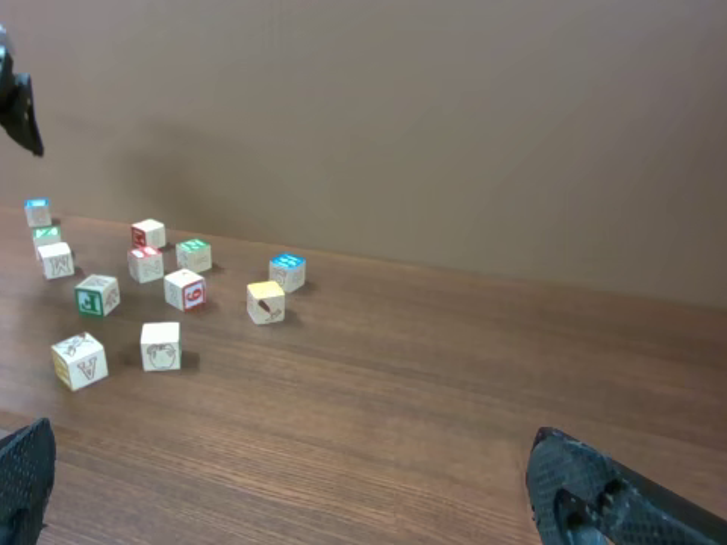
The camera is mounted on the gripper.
> Moving the cream cube @ (79, 350) the least distance sideways to touch a side border, which border, right or left, would it touch?
left
> Would panning the wrist camera slightly left bring the green-and-white cube @ (96, 292) nearer the image centre?
yes
